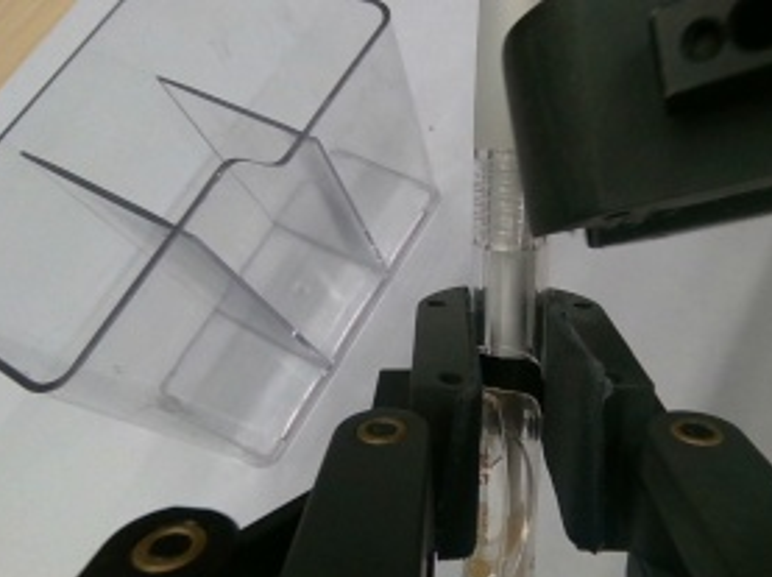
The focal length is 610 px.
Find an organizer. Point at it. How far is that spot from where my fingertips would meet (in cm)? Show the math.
Where the fingertips would meet: pixel (514, 374), depth ≈ 11.4 cm
Organizer: pixel (115, 243), depth ≈ 18.4 cm
Ahead = object depth − fingertip depth = 18.4 − 11.4 = 7.0 cm
Right of the fingertips ≈ -11.6 cm
Down from the fingertips ≈ -3.5 cm
Total distance = √(ahead² + right² + down²) = √(7.0² + (-11.6)² + (-3.5)²) = 14.0 cm
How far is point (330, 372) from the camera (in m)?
0.222
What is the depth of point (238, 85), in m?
0.201
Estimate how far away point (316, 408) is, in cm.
21.8
